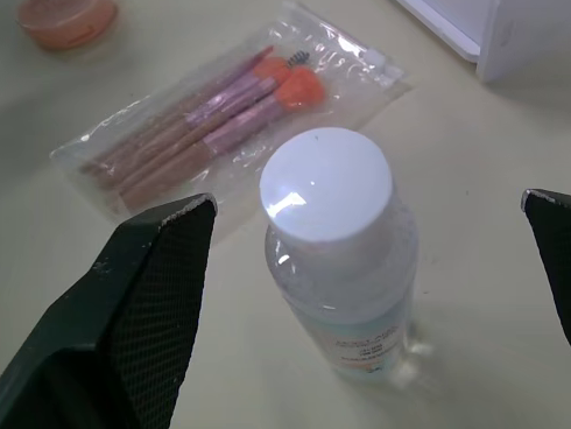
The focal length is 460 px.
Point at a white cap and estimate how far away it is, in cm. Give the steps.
Location: (325, 183)
Opposite edges: (259, 187), (390, 200)
Apparent span = √((390 - 259)² + (200 - 187)²) = 132 px
Physical span ≈ 2.1 cm
Distance = focal length · physical span / apparent span = 460 · 2.1 / 132 = 7.3 cm
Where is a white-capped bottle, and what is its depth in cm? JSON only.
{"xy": [342, 238], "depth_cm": 7.1}
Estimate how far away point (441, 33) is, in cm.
22.1
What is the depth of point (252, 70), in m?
0.227
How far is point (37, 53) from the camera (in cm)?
26.8
